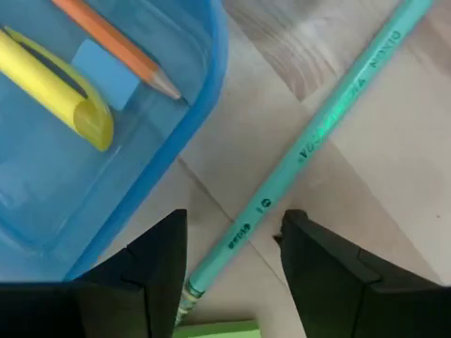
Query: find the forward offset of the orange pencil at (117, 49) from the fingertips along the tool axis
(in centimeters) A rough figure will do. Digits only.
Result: 1
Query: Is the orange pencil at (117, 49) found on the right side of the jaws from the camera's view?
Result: no
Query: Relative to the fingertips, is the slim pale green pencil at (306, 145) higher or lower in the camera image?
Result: higher
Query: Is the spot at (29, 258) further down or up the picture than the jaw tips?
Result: down
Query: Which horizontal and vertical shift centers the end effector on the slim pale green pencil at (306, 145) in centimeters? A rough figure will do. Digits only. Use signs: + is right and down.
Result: [2, -3]
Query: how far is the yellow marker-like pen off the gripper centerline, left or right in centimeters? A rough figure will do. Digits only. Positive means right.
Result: -7
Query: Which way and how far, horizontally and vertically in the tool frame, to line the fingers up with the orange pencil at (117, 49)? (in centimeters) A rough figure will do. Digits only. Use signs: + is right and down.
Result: [-4, -6]
